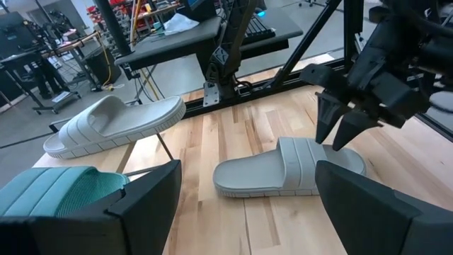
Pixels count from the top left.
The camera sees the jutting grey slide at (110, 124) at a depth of 392mm.
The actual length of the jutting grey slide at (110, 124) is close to 252mm.
